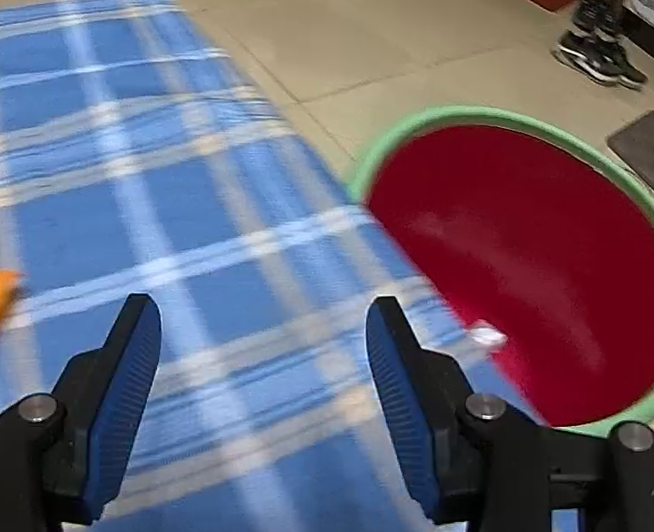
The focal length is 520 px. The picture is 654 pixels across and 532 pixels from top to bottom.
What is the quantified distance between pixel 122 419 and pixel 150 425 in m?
0.095

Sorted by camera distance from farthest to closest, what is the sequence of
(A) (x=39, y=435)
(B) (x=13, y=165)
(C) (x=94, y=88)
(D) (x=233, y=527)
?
(C) (x=94, y=88), (B) (x=13, y=165), (D) (x=233, y=527), (A) (x=39, y=435)

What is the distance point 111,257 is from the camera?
21.1 centimetres

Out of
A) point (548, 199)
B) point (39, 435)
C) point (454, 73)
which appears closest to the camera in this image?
point (39, 435)

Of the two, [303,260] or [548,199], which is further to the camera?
[548,199]

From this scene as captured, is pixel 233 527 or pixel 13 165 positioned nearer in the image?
pixel 233 527

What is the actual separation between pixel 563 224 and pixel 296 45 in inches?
44.30

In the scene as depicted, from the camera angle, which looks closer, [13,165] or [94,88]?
[13,165]

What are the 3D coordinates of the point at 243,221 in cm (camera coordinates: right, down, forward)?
(-3.8, -2.0, 23.8)

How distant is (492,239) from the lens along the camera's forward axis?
43.7 centimetres

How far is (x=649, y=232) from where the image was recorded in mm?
325

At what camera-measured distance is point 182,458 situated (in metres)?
0.171

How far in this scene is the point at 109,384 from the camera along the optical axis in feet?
0.279

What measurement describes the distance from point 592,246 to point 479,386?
0.770 ft

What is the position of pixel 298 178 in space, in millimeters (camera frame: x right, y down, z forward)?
(-14, -44, 260)

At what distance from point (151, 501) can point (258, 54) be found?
50.50 inches

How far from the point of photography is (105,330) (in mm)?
192

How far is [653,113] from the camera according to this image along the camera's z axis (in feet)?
5.062

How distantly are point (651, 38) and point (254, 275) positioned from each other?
2452 mm

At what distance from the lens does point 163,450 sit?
0.561ft

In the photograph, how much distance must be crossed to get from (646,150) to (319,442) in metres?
1.596

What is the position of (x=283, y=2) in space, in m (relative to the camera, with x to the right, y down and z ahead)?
(-0.123, -0.808, 1.464)

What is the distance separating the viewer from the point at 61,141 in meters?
0.240
